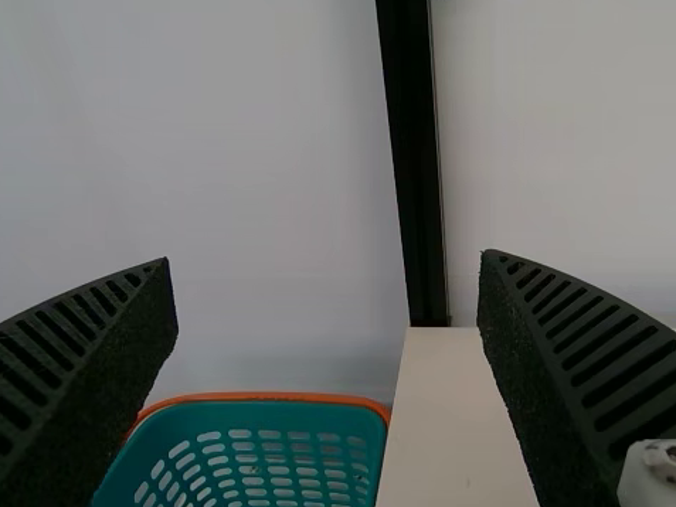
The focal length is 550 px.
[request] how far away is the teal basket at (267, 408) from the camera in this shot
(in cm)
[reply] 59.0
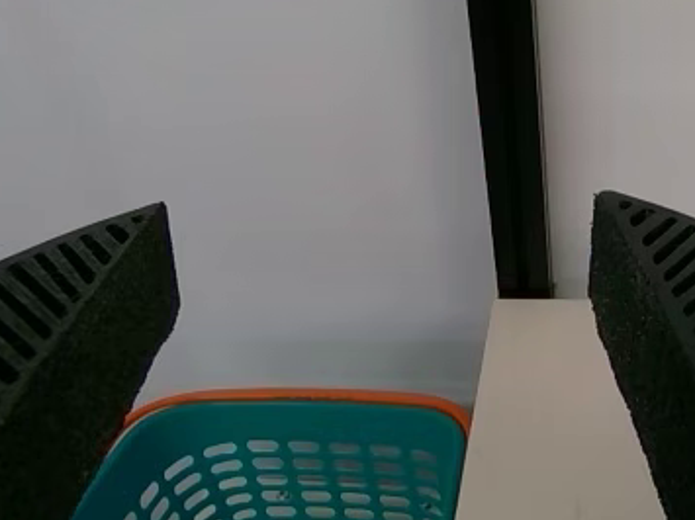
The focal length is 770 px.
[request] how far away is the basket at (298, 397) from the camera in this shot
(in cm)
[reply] 61.1
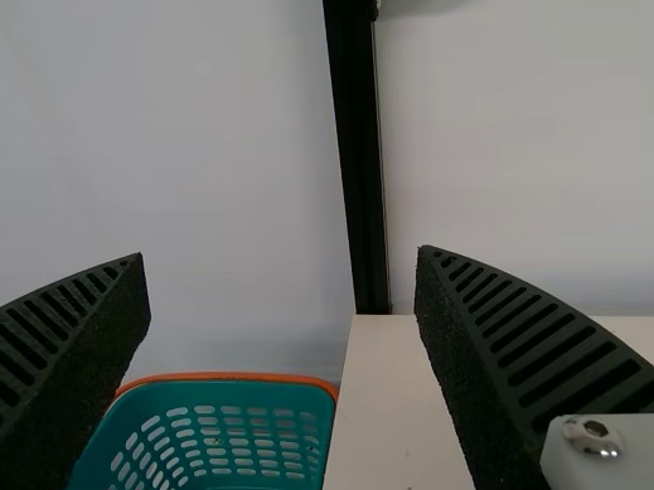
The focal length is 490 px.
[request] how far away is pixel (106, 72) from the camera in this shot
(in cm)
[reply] 53.2
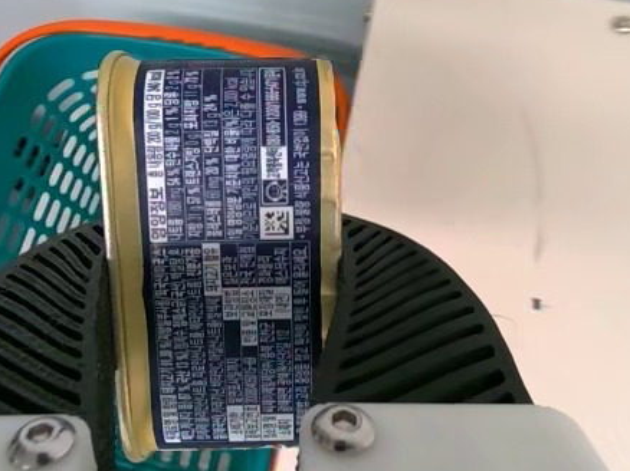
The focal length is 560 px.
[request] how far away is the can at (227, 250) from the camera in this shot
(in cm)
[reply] 11.3
